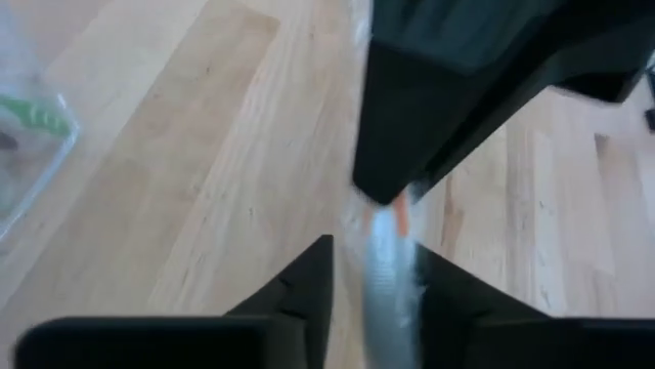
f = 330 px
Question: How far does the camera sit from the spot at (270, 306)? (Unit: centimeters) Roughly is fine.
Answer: 6 centimeters or so.

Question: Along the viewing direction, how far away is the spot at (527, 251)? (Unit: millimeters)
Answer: Estimated at 214 millimeters.

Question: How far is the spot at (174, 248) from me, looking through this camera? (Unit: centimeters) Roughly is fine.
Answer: Somewhere near 15 centimeters.

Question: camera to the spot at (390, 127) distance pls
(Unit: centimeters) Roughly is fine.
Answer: Maybe 8 centimeters.

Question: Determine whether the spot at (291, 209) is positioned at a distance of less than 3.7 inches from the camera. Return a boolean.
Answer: false

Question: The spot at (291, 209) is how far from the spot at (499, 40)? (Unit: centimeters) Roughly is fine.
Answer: It comes to 13 centimeters.

